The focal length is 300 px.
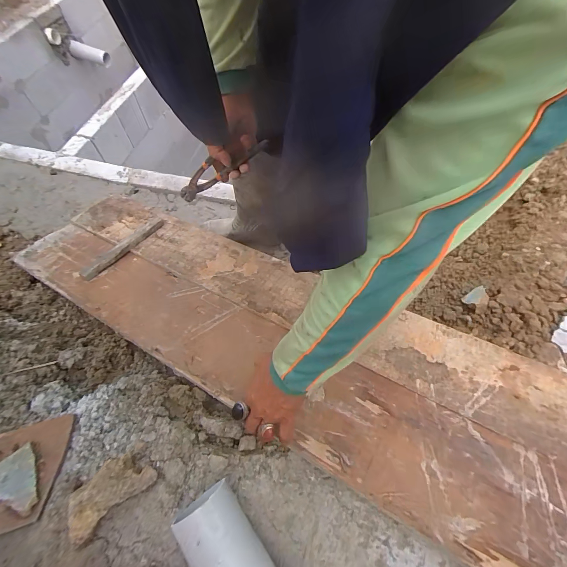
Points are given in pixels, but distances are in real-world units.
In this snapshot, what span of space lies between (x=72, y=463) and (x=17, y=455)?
9.2cm

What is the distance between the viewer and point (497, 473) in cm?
48.3

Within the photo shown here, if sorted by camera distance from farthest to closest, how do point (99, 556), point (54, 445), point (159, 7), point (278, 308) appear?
point (278, 308) > point (54, 445) > point (99, 556) > point (159, 7)

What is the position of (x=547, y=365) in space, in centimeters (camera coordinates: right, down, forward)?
(51.3, 15.8, 60.9)

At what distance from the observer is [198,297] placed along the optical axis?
747 millimetres

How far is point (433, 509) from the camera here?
17.99 inches

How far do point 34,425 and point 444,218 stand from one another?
72.8 centimetres

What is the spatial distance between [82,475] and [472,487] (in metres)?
0.62

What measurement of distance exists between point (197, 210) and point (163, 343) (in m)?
0.54

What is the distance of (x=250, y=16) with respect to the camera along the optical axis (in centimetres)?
40.9

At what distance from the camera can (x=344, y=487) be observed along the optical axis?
0.52 meters

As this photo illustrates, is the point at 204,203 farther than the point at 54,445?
Yes

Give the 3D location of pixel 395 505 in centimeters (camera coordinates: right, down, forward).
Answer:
(16.4, 32.4, 46.0)

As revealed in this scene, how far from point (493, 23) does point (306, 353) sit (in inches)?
12.24

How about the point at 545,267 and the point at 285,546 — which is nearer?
the point at 285,546

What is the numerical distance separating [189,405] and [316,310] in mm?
389

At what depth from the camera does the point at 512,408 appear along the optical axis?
0.56 meters

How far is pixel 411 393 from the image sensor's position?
1.886ft

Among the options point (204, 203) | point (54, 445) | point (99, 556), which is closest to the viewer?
point (99, 556)

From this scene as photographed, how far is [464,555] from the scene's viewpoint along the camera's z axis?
0.43m

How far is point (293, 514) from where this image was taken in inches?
19.82

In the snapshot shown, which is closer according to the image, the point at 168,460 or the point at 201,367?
the point at 168,460

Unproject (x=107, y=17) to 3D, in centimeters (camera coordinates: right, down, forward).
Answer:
(-121.9, -183.9, 201.2)
